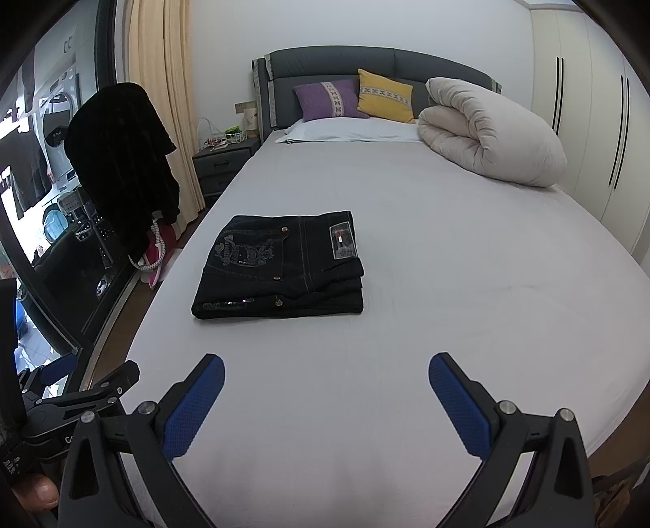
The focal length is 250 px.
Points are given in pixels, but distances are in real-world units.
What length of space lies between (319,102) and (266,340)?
1458 mm

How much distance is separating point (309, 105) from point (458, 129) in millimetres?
887

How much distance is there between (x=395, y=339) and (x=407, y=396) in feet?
0.284

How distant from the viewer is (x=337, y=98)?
4.062ft

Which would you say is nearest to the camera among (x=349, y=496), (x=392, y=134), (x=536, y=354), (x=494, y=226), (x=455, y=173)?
(x=349, y=496)

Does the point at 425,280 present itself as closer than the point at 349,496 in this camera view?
No

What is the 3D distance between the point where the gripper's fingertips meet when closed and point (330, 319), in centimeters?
24.1

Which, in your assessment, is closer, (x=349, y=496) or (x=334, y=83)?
(x=349, y=496)

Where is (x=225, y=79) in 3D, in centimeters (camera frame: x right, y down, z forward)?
(-78.0, -150.5, 133.0)

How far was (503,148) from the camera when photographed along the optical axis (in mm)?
693

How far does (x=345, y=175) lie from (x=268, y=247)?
1.625 feet

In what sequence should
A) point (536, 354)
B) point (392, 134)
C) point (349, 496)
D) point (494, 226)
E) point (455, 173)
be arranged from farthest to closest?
1. point (392, 134)
2. point (455, 173)
3. point (494, 226)
4. point (536, 354)
5. point (349, 496)

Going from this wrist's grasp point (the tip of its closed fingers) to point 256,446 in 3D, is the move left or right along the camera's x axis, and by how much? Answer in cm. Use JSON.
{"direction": "left", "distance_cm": 8.6}

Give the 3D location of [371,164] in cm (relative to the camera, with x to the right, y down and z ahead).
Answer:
(15.3, -42.4, 84.9)

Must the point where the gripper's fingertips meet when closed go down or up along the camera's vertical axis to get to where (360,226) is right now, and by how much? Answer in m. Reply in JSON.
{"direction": "up", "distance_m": 0.156}

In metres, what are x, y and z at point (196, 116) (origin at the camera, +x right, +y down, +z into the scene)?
(-1.047, -1.292, 1.476)

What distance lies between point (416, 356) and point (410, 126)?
143.1 cm

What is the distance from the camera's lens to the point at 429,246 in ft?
1.607

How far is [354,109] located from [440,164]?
735mm

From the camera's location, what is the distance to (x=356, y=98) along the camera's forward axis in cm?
126.5

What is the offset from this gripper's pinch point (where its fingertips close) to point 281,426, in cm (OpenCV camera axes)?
(-5.8, 13.4, 13.0)

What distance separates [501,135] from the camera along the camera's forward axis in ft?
2.223

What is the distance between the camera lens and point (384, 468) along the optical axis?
220mm

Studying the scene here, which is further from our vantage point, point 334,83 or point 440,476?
point 334,83

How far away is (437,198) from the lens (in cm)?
64.9

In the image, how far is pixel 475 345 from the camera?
32.0 centimetres

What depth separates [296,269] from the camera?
0.373 m
